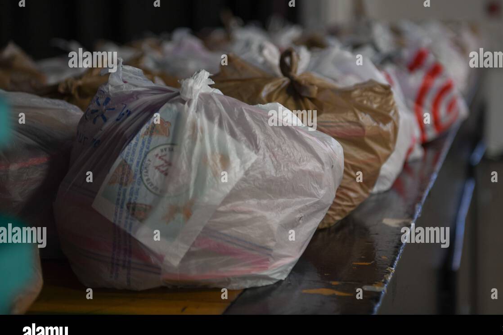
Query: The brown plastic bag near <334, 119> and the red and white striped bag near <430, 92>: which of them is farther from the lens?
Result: Looks like the red and white striped bag.
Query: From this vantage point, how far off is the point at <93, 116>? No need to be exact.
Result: Its depth is about 135 cm.
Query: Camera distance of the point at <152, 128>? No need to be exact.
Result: 127 cm from the camera.
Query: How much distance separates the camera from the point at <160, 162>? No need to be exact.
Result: Depth: 126 cm.
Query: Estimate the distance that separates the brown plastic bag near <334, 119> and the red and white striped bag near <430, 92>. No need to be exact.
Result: approx 75 cm
